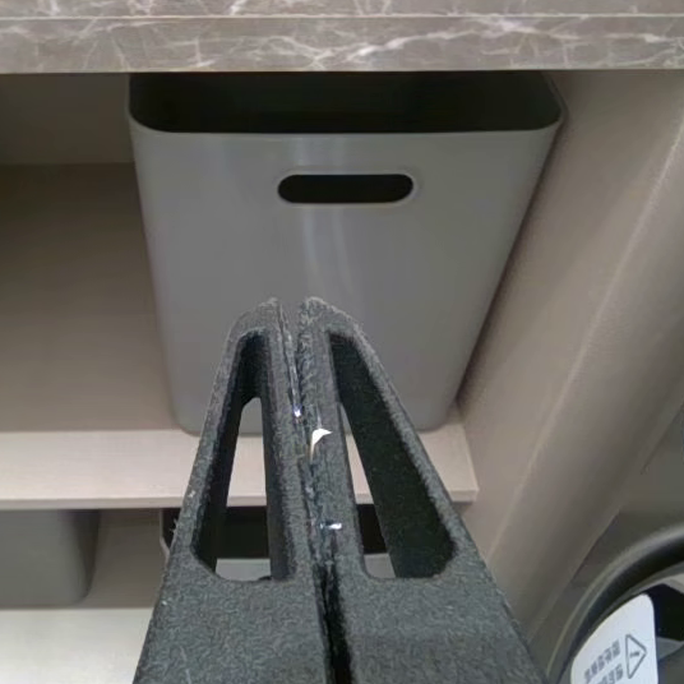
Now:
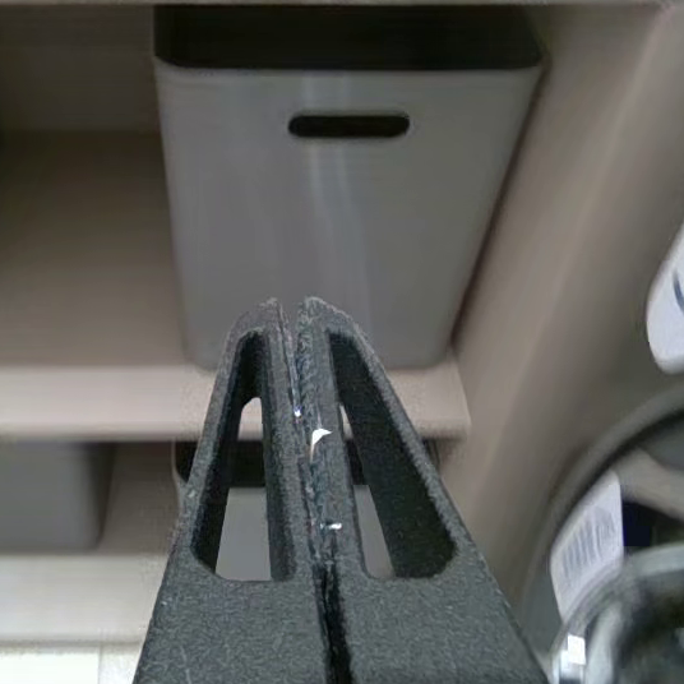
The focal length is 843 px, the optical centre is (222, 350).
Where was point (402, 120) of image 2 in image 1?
[404, 181]
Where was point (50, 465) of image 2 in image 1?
[33, 523]
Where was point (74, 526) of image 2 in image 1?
[59, 583]
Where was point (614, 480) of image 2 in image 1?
[647, 596]
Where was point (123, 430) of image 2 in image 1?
[108, 495]
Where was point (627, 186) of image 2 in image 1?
[657, 266]
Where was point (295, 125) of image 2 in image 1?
[285, 187]
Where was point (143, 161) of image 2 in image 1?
[129, 198]
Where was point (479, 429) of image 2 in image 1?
[488, 497]
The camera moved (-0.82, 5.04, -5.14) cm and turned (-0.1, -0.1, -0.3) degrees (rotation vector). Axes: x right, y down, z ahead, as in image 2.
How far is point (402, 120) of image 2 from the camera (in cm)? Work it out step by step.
In image 1: (404, 181)
Lens distortion: small
With the camera's turn undone = (404, 181) rotated by (0.1, 0.1, 0.3) degrees = (406, 180)
Shift in y = 180 - 120 = 60 px
Pixels from centre = 180 - 350 = -170 px
Depth = (focal length * move down - pixels from centre * move ahead) / shift = (843 * 5.04 - (-170) * (-5.14)) / 60 = (4248.72 - 873.8) / 60 = 3374.92 / 60 = 56.2 cm
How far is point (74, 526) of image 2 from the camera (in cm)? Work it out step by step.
In image 1: (59, 583)
Lens distortion: small
With the camera's turn undone = (59, 583) rotated by (0.1, 0.1, 0.3) degrees = (59, 580)
Shift in y = 580 - 526 = 54 px
Pixels from centre = 580 - 350 = 230 px
Depth = (focal length * move down - pixels from centre * move ahead) / shift = (843 * 5.04 - 230 * (-5.14)) / 54 = (4248.72 - (-1182.2)) / 54 = 5430.92 / 54 = 100.6 cm
